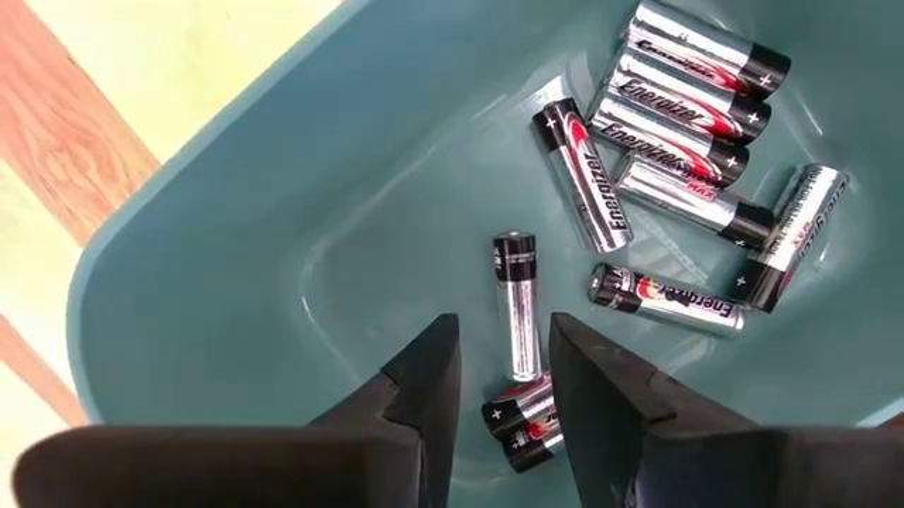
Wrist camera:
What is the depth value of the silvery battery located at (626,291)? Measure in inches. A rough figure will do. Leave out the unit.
6
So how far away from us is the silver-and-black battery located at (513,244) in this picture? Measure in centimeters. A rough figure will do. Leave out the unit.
15
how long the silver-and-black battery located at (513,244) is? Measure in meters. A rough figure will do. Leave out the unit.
0.05
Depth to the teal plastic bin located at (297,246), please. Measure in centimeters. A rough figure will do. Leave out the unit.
16
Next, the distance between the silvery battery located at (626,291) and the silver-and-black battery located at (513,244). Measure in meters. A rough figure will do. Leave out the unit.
0.04
